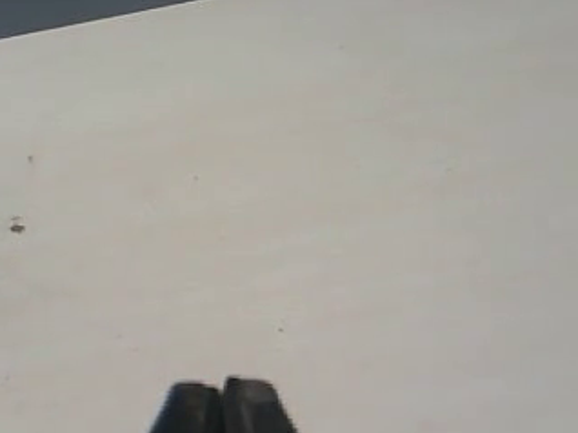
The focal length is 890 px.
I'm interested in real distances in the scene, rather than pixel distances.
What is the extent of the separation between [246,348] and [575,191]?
176mm

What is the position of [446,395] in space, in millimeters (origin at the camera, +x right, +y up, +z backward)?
(59, -68, -345)

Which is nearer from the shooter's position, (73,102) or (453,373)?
(453,373)

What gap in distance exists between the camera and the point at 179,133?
0.52 metres

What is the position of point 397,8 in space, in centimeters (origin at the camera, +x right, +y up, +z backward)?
(7.3, 14.1, -61.2)

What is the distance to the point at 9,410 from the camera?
36.3cm

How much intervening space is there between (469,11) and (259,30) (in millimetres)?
139

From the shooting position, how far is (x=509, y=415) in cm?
33.5

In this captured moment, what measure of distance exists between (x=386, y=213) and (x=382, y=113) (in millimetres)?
92

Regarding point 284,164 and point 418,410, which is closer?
point 418,410

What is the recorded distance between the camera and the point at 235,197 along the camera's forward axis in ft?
1.51

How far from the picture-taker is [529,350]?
358 mm

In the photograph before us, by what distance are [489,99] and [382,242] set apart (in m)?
0.14

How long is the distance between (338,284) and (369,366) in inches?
2.00

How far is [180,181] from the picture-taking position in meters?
0.48

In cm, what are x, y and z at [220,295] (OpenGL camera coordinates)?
(-3.1, -3.6, -40.3)

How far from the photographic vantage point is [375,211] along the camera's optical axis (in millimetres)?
438

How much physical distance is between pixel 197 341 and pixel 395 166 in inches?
5.87

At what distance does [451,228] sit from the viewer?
42.2cm

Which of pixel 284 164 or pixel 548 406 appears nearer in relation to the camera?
pixel 548 406

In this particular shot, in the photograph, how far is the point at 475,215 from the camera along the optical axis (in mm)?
427
